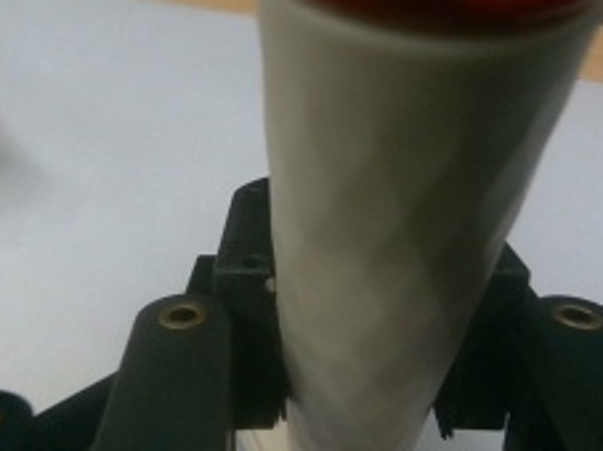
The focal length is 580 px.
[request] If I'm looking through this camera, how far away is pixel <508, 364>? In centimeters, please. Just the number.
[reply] 7.8
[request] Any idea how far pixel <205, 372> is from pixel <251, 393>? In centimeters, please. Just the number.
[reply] 2.0
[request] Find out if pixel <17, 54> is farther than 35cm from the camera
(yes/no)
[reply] yes
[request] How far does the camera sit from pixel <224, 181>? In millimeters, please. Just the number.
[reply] 333
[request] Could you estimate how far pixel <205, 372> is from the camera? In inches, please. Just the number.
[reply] 2.5
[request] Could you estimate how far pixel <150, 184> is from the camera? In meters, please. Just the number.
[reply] 0.338
